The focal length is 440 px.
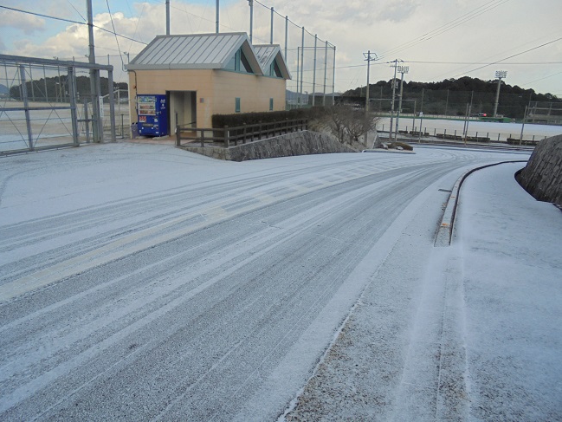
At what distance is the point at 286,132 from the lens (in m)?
26.4

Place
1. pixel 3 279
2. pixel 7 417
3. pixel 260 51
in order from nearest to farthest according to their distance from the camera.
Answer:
pixel 7 417
pixel 3 279
pixel 260 51

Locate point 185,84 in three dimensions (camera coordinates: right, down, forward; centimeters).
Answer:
(-444, -589, 2040)

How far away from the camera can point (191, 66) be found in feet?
65.8

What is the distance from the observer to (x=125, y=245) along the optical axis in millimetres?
6213

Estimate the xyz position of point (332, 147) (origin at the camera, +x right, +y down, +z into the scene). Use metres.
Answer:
(3.97, -4.91, 34.03)

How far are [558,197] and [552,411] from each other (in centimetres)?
969

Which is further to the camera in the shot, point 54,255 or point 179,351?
point 54,255

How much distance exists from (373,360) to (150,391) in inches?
71.4

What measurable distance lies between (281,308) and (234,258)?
5.02 feet

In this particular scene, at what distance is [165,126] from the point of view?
2096 cm

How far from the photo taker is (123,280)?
508 centimetres

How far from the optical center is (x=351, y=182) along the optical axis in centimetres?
1353

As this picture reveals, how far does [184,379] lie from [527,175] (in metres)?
16.0

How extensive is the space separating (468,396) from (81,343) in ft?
10.4

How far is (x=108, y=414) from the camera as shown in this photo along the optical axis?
2991 mm

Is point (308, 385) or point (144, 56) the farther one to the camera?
point (144, 56)

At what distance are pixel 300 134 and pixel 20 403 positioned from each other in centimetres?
2563

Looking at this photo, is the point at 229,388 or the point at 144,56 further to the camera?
the point at 144,56

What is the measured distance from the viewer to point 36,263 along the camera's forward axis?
5.45 metres

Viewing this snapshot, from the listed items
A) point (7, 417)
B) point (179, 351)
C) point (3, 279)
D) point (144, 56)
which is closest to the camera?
point (7, 417)

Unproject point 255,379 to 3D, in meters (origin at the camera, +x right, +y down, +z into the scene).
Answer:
(-0.20, 1.31, 3.43)

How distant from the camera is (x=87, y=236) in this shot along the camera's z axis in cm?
653
